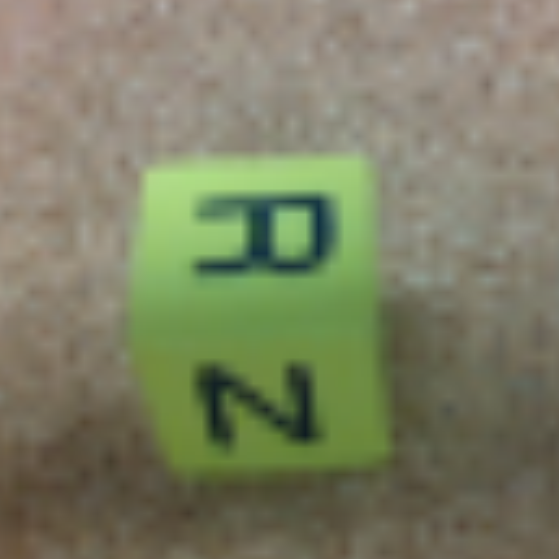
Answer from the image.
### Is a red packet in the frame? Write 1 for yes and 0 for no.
0

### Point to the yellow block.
(266, 318)

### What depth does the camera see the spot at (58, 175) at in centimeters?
~25.3 cm

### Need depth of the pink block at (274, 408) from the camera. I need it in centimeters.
Not in frame

